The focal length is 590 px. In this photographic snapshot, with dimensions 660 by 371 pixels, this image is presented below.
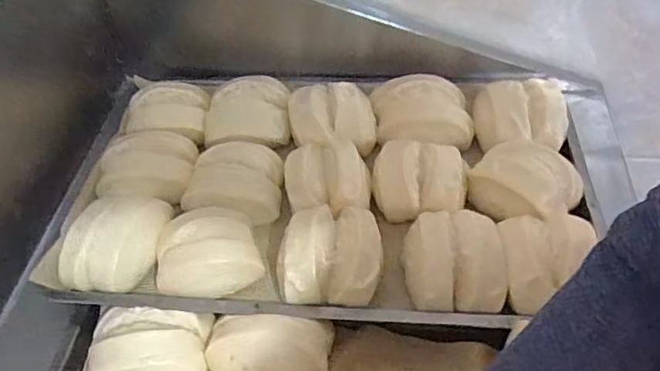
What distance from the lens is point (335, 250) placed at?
1.925ft

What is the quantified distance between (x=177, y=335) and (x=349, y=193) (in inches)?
9.23

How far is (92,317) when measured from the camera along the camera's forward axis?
616mm

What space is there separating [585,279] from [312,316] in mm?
279

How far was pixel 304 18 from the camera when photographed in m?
0.802

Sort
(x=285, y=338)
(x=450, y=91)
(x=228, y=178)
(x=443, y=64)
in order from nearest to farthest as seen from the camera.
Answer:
(x=285, y=338)
(x=228, y=178)
(x=450, y=91)
(x=443, y=64)

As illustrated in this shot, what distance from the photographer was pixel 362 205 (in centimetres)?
64.1

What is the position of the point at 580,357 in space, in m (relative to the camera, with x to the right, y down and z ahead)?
(0.143, 0.099, 0.338)

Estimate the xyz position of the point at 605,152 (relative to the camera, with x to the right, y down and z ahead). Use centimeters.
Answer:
(35.0, -4.2, 75.0)

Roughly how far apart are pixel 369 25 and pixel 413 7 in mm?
63

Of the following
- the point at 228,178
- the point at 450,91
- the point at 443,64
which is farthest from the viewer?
the point at 443,64

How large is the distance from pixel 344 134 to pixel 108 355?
1.210ft

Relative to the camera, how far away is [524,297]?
54.8 centimetres

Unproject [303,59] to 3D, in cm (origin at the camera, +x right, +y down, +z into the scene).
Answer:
(-3.8, -18.2, 84.8)

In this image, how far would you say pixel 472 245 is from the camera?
1.904 feet

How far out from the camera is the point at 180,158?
69.6 centimetres

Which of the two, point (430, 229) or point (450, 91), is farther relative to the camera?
point (450, 91)

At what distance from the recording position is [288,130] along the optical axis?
2.510 feet

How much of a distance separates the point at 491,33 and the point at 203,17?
1.305 feet

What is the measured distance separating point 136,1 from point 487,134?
0.497 metres

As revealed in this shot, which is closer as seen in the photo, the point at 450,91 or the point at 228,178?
the point at 228,178

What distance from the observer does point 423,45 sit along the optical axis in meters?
0.816

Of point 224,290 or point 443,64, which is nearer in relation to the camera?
point 224,290
